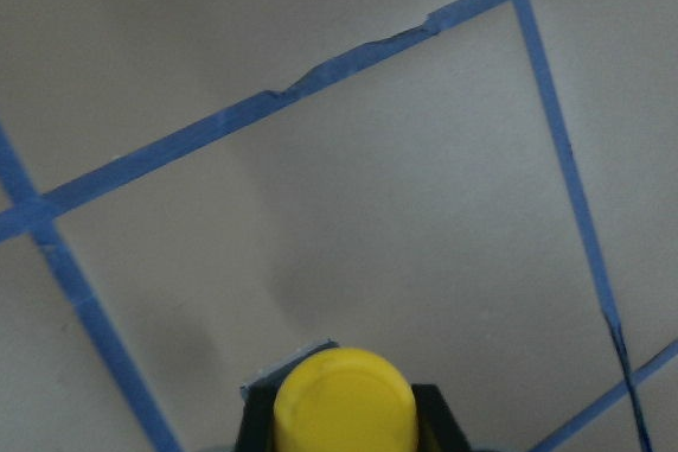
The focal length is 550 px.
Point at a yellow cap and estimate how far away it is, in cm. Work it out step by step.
Location: (344, 405)
Endpoints: (275, 426), (416, 426)
Size in the image = 416 - 275 = 141 px
Physical size ≈ 3.7 cm
Distance = focal length * physical size / size in the image = 550 * 3.7 / 141 = 14.4 cm
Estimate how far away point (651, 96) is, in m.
0.302
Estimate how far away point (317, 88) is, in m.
0.238
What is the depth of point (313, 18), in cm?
23.3
